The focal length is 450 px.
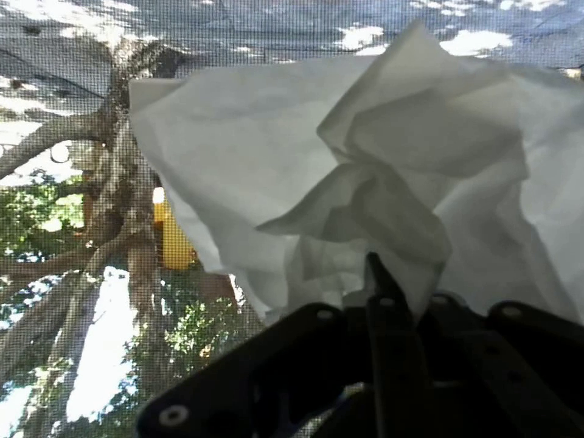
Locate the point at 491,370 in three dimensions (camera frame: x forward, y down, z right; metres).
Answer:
(0.089, 0.031, 0.041)

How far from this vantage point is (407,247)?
0.152 m

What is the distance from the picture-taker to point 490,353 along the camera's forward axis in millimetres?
94

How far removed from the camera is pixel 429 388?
84mm

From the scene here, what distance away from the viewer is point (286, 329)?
11.3 centimetres

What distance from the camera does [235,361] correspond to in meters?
0.101

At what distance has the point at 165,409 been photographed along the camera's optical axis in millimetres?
87

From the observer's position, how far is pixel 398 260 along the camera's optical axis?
155 mm

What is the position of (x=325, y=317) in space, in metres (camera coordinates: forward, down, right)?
(0.117, 0.026, 0.009)

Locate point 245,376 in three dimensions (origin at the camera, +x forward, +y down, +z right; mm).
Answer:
(96, 34, -10)

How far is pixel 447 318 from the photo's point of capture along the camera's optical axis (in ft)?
0.383

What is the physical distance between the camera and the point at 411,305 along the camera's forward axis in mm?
127
